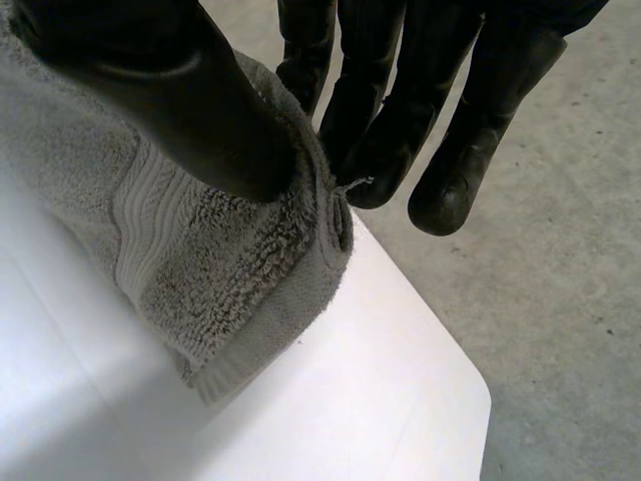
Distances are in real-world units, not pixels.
distance point (x=110, y=373) to point (x=572, y=244) = 62 cm
viewer distance to point (x=560, y=422) = 65 cm
3D dist point (x=590, y=238) to point (x=517, y=380) = 27 cm
